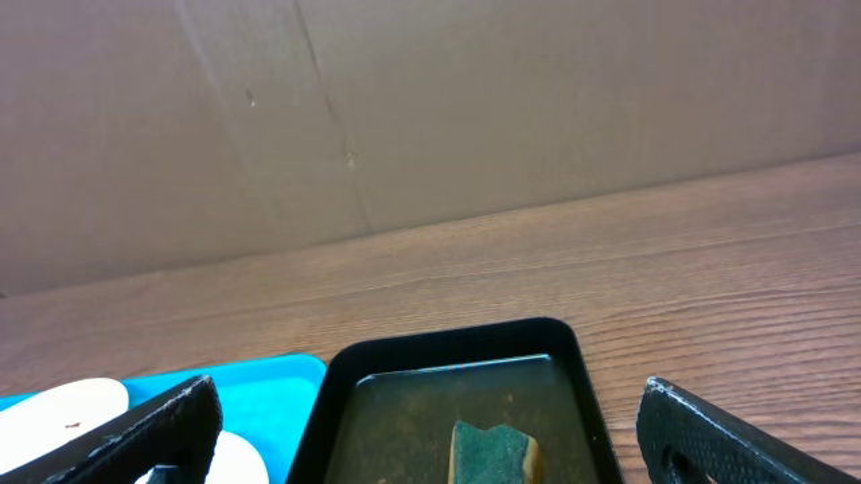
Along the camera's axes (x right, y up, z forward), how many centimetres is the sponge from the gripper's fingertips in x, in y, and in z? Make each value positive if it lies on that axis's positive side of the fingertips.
(3.9, -8.8, 15.4)
